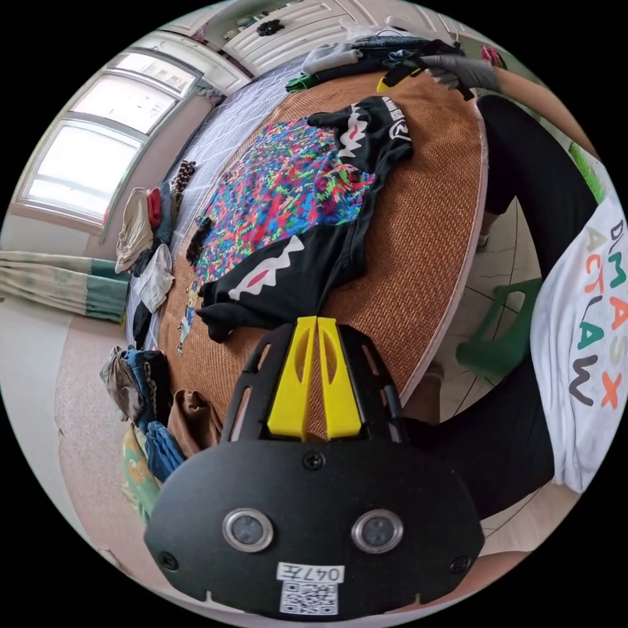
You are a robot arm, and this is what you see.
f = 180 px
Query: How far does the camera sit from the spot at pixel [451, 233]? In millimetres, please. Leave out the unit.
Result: 244
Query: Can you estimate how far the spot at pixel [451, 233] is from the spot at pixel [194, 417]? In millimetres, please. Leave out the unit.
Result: 815
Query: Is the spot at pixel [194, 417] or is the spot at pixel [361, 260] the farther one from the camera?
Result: spot at pixel [194, 417]
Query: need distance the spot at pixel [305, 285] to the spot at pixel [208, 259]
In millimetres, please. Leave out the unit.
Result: 432
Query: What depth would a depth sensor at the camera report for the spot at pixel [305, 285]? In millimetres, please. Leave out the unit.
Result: 331
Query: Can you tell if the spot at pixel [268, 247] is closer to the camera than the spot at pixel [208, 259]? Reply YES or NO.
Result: YES
